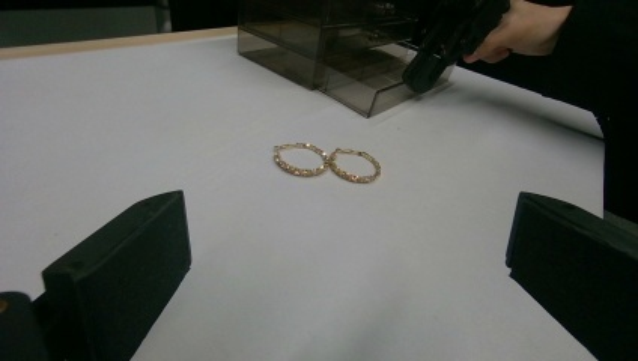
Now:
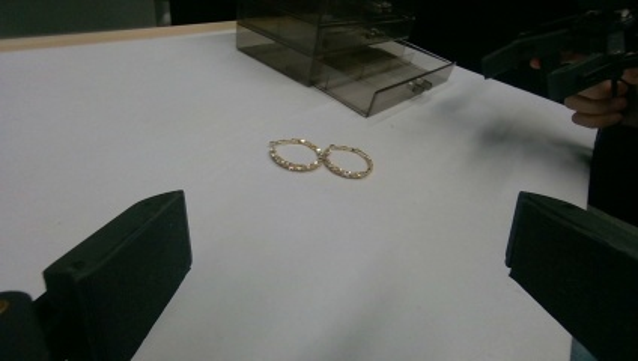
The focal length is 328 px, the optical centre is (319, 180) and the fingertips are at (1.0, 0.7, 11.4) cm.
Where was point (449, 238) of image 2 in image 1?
[459, 243]
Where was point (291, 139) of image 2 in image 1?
[295, 143]
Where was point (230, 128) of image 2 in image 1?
[233, 133]
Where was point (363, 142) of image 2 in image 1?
[369, 145]
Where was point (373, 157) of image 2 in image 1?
[380, 161]
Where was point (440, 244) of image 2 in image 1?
[450, 250]
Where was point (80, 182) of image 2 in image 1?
[79, 190]
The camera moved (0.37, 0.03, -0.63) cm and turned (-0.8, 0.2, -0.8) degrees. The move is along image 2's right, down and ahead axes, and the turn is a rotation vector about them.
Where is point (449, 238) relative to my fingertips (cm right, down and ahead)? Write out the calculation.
Same point in image 1: (459, 243)
Lens distortion: small
Corrected for the turn = (459, 243) rotated by (0.8, -0.2, 0.8) degrees = (456, 240)
Parallax in x = 456 - 449 = 7 px, too small to triangulate
Estimated depth ≈ 23.3 cm
Right of the camera = (x - centre x) × depth / focal length = (449 - 319) × 23.3 / 328 = 9.2 cm
Down from the camera = (y - centre y) × depth / focal length = (238 - 180) × 23.3 / 328 = 4.1 cm
From the fingertips = (right, down, depth) - fingertips = (9.2, 4.1, 23.3) - (1.0, 0.7, 11.4) = (8.2, 3.4, 11.9) cm
Between the fingers? no
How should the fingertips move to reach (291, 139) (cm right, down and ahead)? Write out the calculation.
Same point in image 1: (295, 143)
Lens distortion: small
Corrected for the turn = (295, 143) rotated by (0.8, -0.2, 0.8) degrees = (294, 138)
Parallax in x = 294 - 291 = 3 px, too small to triangulate
Estimated depth ≈ 29.3 cm
Right of the camera = (x - centre x) × depth / focal length = (291 - 319) × 29.3 / 328 = -2.5 cm
Down from the camera = (y - centre y) × depth / focal length = (139 - 180) × 29.3 / 328 = -3.7 cm
From the fingertips = (right, down, depth) - fingertips = (-2.5, -3.7, 29.3) - (1.0, 0.7, 11.4) = (-3.5, -4.4, 17.9) cm
Between the fingers? no
